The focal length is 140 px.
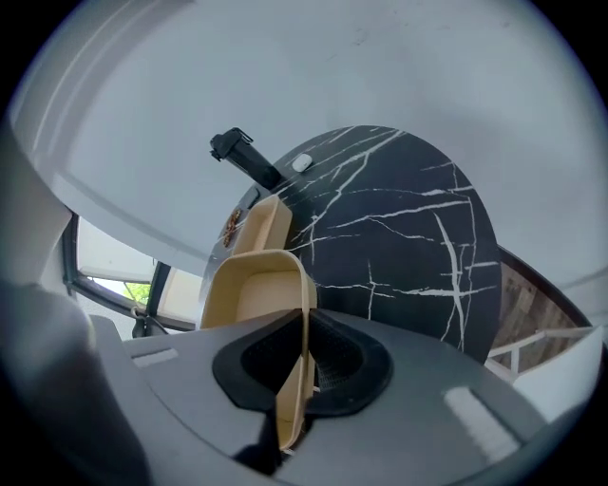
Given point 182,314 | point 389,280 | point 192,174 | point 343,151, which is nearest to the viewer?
point 389,280

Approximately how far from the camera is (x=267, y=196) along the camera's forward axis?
0.424 m

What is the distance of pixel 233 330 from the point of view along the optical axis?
68 mm

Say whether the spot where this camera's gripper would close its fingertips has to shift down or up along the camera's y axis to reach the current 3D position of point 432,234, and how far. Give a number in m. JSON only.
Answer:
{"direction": "up", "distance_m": 0.058}

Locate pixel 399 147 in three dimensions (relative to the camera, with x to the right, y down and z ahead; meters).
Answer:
(0.152, -0.151, 0.184)

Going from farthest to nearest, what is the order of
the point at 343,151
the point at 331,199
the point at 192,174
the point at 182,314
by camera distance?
the point at 182,314, the point at 192,174, the point at 343,151, the point at 331,199

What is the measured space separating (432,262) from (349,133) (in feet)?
1.112

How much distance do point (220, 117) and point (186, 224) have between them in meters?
0.490

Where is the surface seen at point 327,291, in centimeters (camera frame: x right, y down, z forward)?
(2.6, 6.3, 16.7)

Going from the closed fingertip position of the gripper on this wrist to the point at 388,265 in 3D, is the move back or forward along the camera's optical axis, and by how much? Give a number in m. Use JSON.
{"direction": "forward", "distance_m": 0.029}

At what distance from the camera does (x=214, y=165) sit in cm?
50.3

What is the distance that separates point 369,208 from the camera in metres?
0.179

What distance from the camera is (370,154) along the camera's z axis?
21.9 centimetres

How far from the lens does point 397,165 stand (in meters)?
0.174

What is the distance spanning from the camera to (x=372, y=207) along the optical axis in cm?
17.6

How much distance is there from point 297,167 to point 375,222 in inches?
10.45

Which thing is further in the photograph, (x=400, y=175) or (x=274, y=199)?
(x=274, y=199)

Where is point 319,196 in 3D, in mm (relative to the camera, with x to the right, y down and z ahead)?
(25, -80, 256)

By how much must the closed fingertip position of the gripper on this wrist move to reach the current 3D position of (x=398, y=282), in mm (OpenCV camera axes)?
(97, -12, 15)

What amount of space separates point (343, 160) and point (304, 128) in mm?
521

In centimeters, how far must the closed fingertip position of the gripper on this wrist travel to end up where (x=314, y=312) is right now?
1.5

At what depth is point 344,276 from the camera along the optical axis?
16.2 cm

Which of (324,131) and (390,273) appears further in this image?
(324,131)

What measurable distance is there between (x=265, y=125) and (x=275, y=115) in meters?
0.066

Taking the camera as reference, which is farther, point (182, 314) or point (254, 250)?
point (182, 314)

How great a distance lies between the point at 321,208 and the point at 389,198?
0.356ft

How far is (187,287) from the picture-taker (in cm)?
95.8
